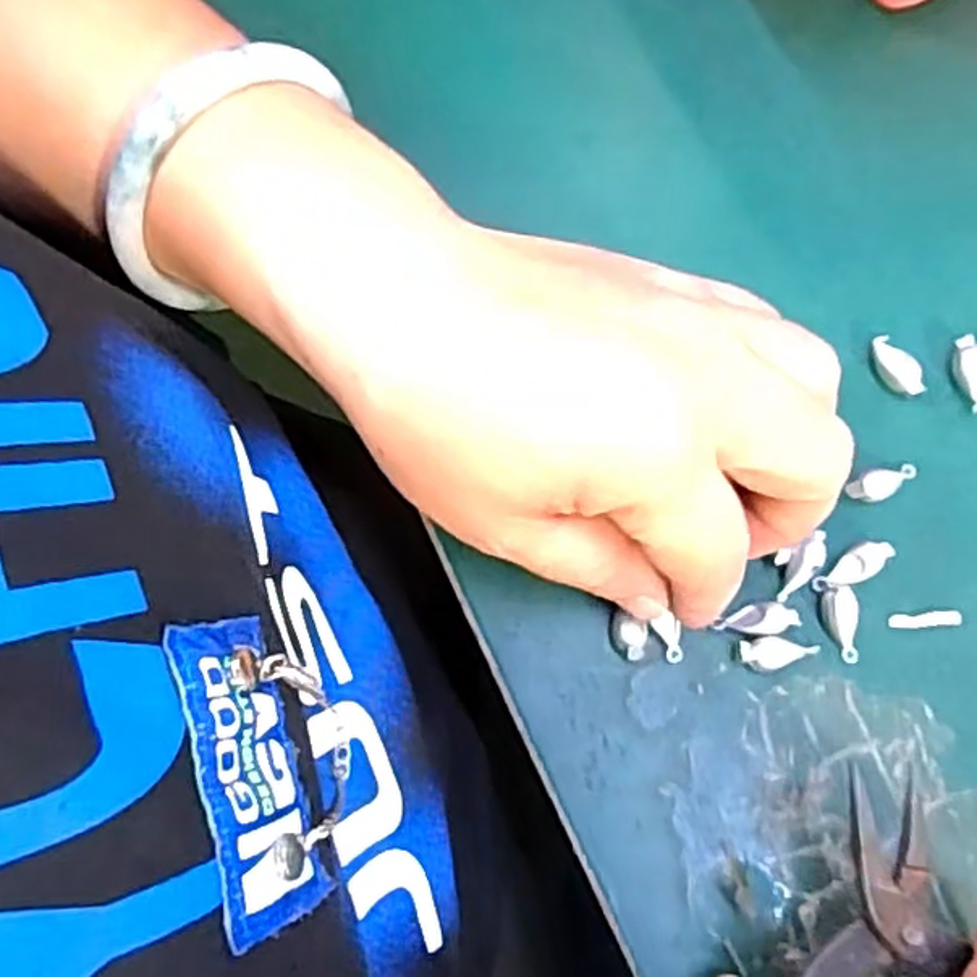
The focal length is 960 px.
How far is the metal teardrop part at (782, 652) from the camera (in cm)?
25.0
